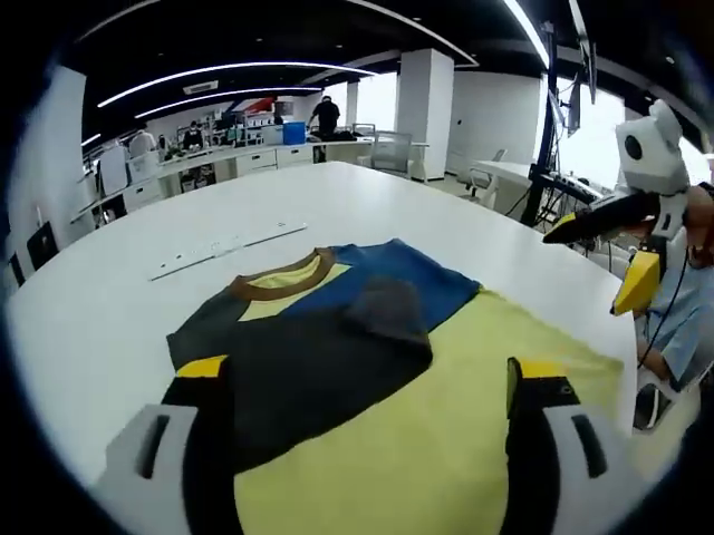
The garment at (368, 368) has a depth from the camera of 17.8 cm.
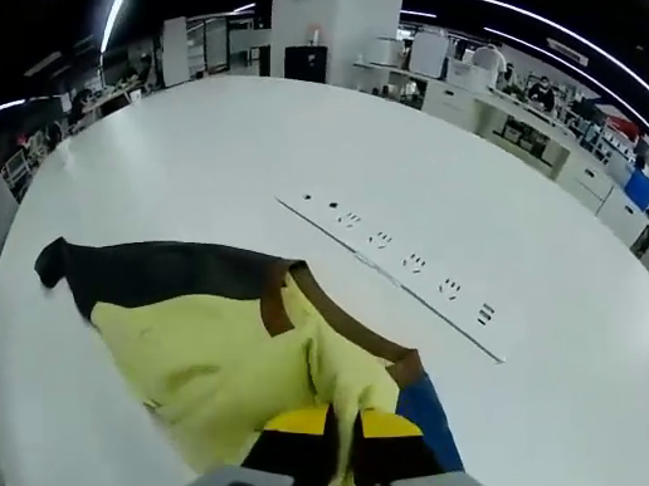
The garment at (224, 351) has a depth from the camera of 15.4 cm.
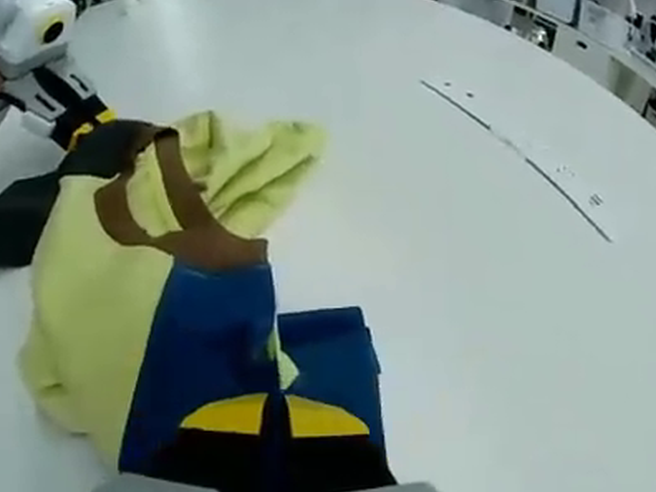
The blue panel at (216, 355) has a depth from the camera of 12.7 cm.
